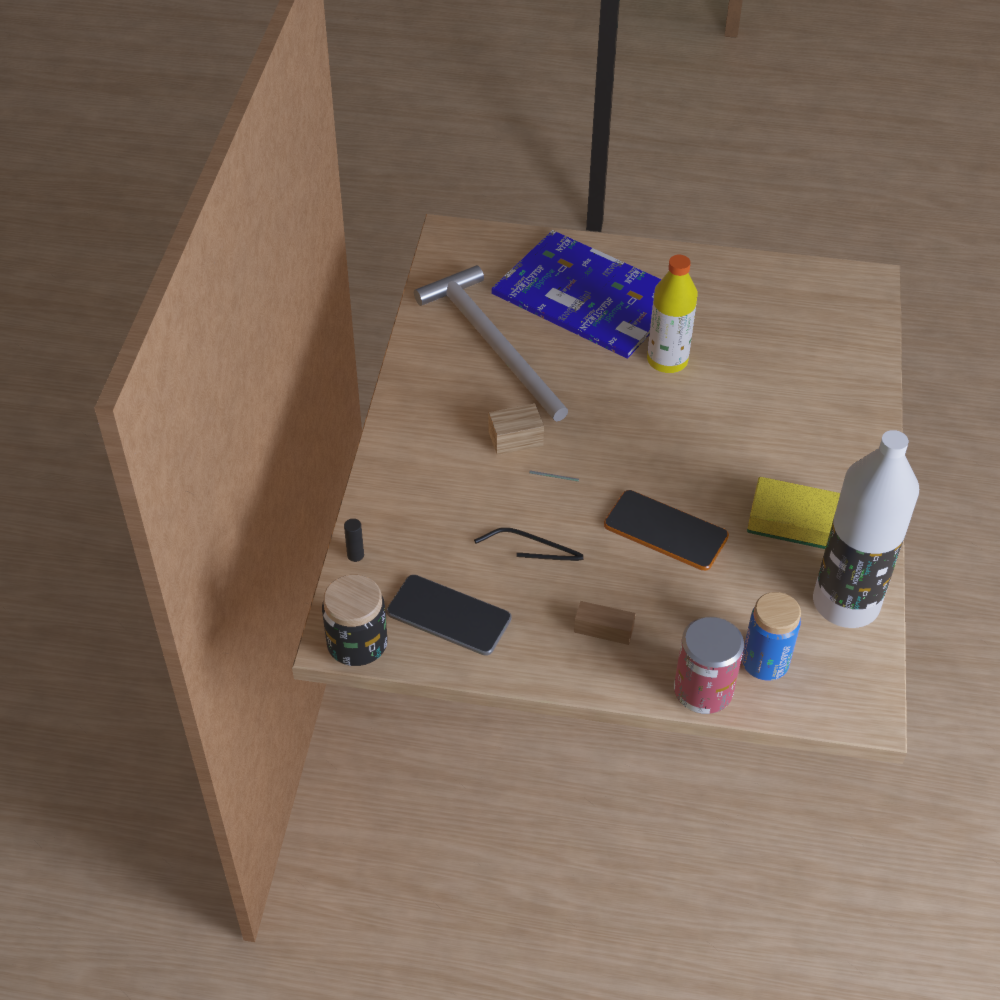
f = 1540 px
[INFO] the sponge at (792, 512) range from camera: 6.8 ft
[INFO] farther of the point at (494, 129) and the bottle at (672, 318): the point at (494, 129)
[INFO] sensor-to-cylinder at (354, 540) distance: 6.6 ft
[INFO] direct distance the point at (917, 546)–the bottle at (672, 318): 3.9 ft
[INFO] range to the can at (708, 664): 6.0 ft
[INFO] Distance (the can at (708, 664), the cylinder at (354, 540)): 1.6 ft
[INFO] the sponge at (792, 512) to the point at (494, 129) straight line: 7.4 ft
[INFO] Distance (the point at (708, 547), the point at (470, 612)): 1.1 ft
